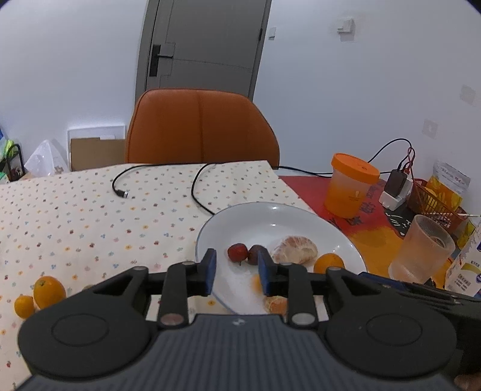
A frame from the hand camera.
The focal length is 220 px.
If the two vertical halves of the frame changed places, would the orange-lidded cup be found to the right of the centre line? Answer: no
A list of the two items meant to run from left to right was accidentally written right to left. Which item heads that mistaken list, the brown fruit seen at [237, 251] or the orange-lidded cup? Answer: the orange-lidded cup
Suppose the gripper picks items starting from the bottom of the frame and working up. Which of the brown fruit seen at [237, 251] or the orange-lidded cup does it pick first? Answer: the brown fruit
